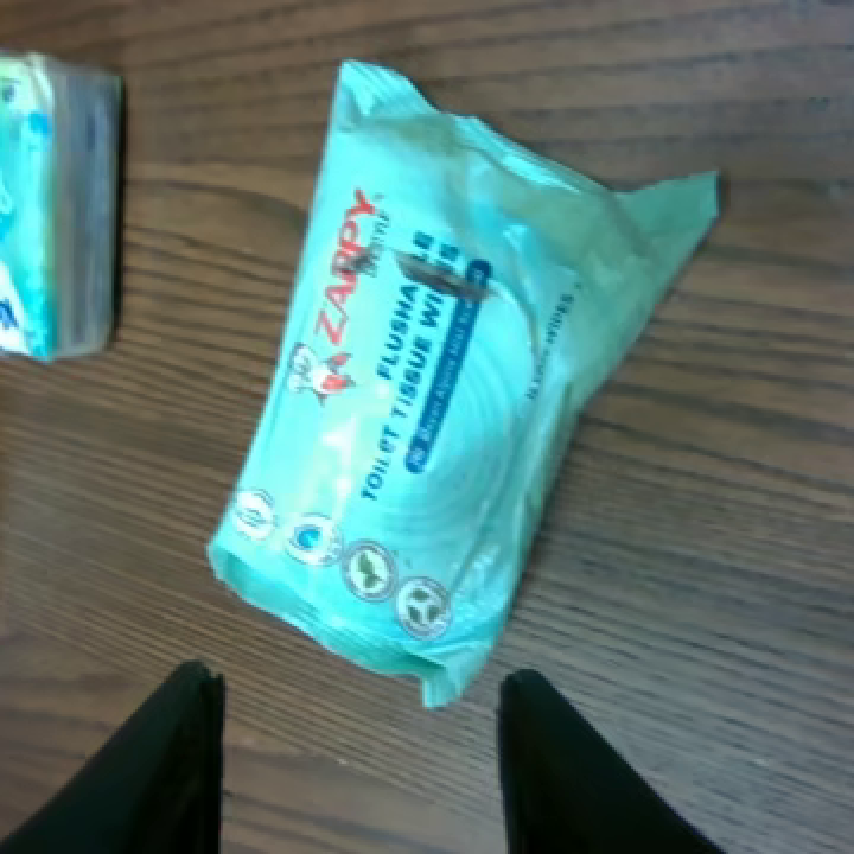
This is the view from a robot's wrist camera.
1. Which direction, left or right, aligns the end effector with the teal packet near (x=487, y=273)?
right
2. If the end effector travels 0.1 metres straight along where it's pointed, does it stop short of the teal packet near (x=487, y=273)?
No.
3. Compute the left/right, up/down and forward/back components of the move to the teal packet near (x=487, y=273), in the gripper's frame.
Right by 0.019 metres, up by 0.037 metres and forward by 0.071 metres.
